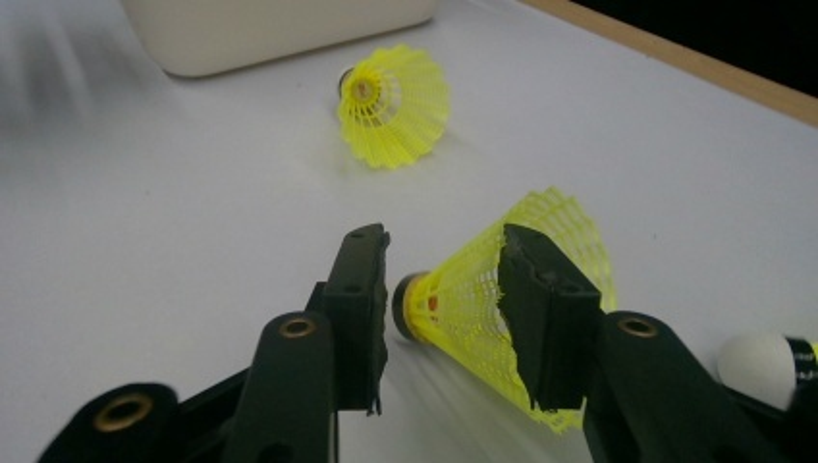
Q: How wide does the yellow plastic shuttlecock near <392, 108> measure?
A: 6.3 centimetres
Q: What distance separates the yellow plastic shuttlecock near <392, 108> from the camera?
A: 25.1 centimetres
